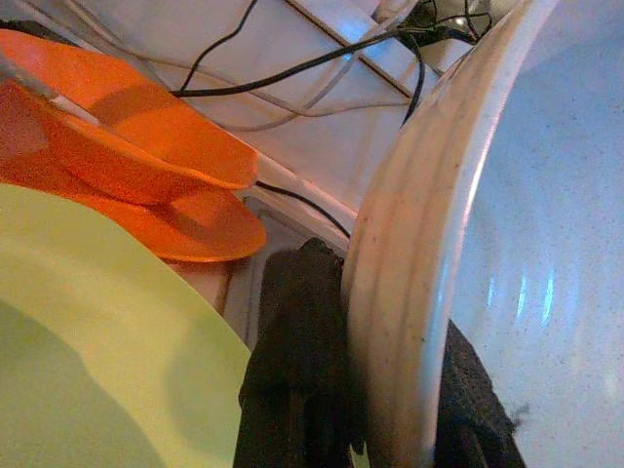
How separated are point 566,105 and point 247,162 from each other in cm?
27.2

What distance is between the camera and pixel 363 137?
0.506 meters

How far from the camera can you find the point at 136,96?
13.94 inches

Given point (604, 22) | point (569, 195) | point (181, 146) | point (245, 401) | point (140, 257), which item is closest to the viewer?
point (245, 401)

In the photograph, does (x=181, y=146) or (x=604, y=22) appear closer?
(x=604, y=22)

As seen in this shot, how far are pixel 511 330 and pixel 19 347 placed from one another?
0.624ft

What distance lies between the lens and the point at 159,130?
14.13 inches

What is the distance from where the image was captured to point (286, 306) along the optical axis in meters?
0.070

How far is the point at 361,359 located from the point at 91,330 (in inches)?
6.25

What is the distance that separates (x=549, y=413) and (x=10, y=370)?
7.79 inches

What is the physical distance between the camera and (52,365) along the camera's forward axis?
15.6cm

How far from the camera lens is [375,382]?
0.060 m

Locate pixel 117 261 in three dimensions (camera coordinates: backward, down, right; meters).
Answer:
(-0.210, 0.014, -0.106)

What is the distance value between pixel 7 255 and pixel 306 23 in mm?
384

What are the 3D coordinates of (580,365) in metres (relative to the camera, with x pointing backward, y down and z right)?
(-0.146, 0.048, 0.099)

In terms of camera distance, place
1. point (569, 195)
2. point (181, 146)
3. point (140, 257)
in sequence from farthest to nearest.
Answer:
point (181, 146), point (140, 257), point (569, 195)

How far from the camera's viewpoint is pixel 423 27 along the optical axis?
1.500 ft

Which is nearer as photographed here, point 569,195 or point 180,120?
point 569,195

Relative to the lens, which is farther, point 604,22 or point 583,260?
point 583,260

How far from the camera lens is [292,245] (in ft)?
1.422

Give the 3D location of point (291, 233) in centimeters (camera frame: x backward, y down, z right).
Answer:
(-45.1, -0.2, -2.8)

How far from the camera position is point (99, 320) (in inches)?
7.19

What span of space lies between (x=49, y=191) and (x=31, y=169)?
19 millimetres
